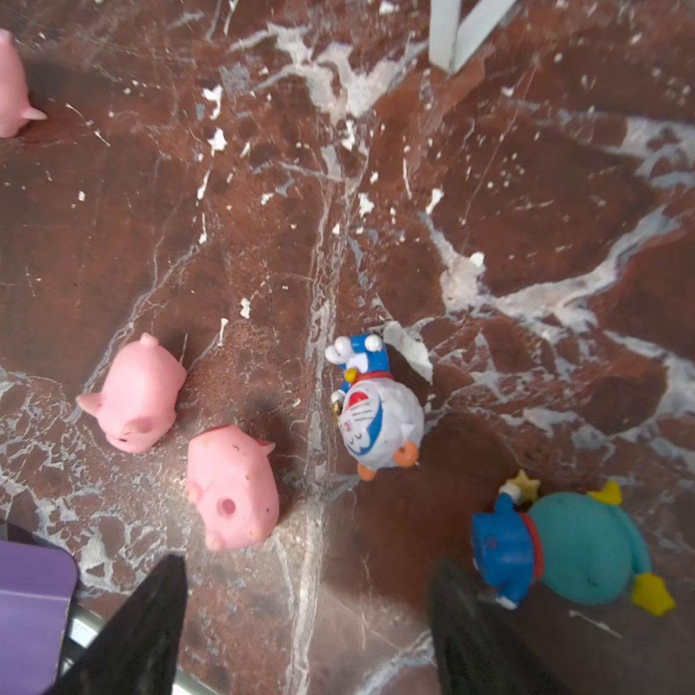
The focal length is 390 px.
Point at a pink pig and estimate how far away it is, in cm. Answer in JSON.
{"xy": [229, 486], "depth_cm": 14.2}
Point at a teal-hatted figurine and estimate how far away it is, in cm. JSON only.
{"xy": [573, 546], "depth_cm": 11.6}
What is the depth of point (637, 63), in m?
0.147
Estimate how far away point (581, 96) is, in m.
0.151
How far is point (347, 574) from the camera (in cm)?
15.4
